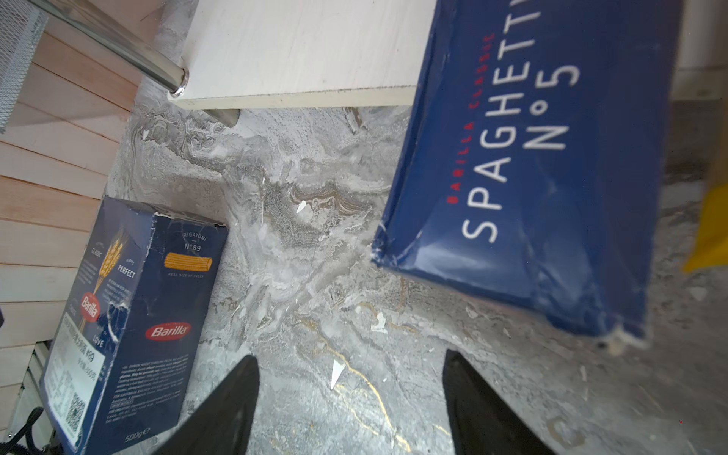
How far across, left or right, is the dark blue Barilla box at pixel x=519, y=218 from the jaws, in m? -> Right 0.043 m.
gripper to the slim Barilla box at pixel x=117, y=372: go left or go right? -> Left.
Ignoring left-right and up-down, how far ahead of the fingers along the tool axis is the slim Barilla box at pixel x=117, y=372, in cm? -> 7.3 cm.
